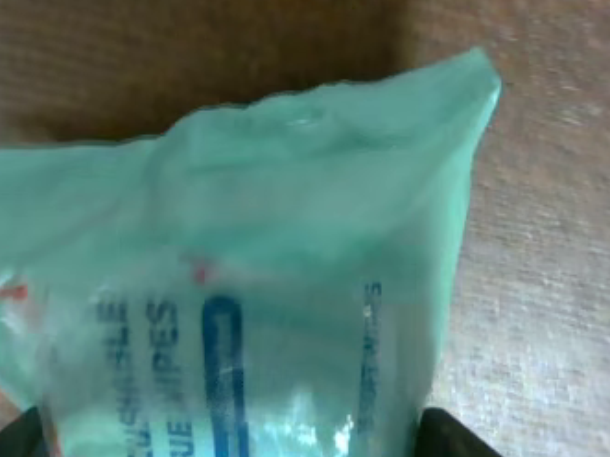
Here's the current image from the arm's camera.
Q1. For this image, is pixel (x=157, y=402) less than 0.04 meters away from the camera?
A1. No

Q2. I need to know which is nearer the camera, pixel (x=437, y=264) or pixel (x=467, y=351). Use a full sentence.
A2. Of pixel (x=467, y=351) and pixel (x=437, y=264), the one nearer the lens is pixel (x=437, y=264).

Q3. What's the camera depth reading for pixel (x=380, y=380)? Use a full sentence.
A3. Relative to the camera, pixel (x=380, y=380) sits at a depth of 0.082 meters.

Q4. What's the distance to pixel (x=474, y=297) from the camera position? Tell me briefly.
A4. From the lens, pixel (x=474, y=297) is about 0.112 meters away.

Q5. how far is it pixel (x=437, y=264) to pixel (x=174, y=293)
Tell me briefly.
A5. Straight-line distance, pixel (x=437, y=264) to pixel (x=174, y=293): 0.037 meters.

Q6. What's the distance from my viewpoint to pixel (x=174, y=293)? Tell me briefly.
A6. By my estimate, pixel (x=174, y=293) is 0.074 meters from the camera.

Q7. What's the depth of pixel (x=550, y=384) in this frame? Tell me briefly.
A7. Pixel (x=550, y=384) has a depth from the camera of 0.120 meters.

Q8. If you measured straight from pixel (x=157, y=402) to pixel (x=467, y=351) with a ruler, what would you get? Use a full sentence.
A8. A string stretched from pixel (x=157, y=402) to pixel (x=467, y=351) would measure 0.063 meters.

